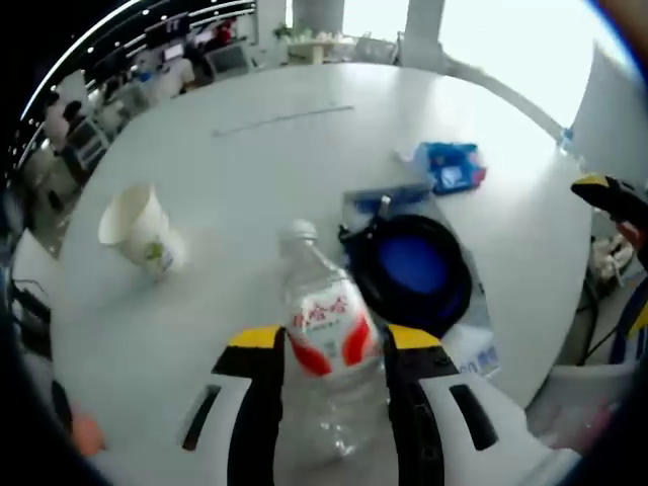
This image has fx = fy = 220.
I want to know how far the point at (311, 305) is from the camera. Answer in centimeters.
11.8
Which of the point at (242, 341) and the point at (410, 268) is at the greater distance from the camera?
point at (410, 268)
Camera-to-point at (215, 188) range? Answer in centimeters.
24.4
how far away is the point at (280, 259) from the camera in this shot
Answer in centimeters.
19.2
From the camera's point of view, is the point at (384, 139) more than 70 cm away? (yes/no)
no
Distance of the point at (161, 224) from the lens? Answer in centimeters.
14.9
